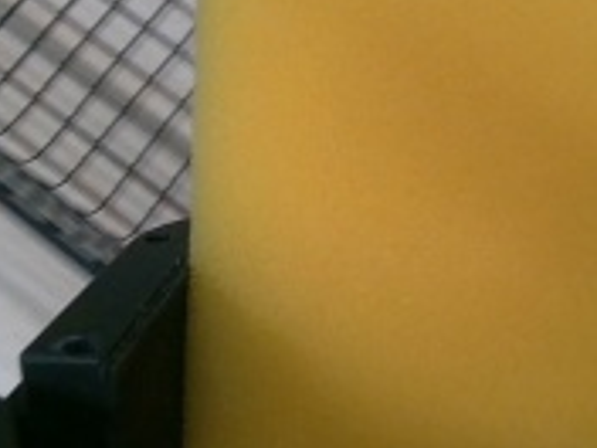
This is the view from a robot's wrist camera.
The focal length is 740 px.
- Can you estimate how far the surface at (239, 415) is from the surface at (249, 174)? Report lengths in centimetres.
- Roughly 2.6 cm
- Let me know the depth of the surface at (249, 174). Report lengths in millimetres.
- Roughly 81 mm
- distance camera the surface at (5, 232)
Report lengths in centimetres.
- Roughly 23.7 cm
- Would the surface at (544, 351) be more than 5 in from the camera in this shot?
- No
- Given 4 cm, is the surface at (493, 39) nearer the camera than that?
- No
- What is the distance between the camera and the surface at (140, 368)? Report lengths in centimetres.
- Roughly 7.1 cm
